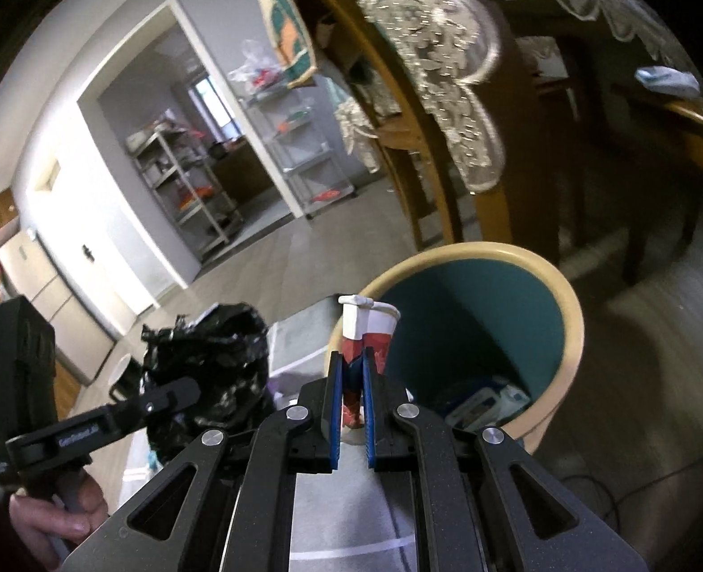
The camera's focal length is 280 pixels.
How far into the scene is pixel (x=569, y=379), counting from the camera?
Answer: 14.7 cm
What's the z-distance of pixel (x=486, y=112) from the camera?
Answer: 21.9 cm
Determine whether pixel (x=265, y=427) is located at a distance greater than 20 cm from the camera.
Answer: No
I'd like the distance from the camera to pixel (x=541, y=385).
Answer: 29.9 cm
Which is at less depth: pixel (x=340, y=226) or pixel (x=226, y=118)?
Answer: Pixel (x=340, y=226)
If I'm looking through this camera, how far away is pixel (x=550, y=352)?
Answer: 24.5 cm
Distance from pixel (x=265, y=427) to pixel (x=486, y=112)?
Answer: 31.4 cm
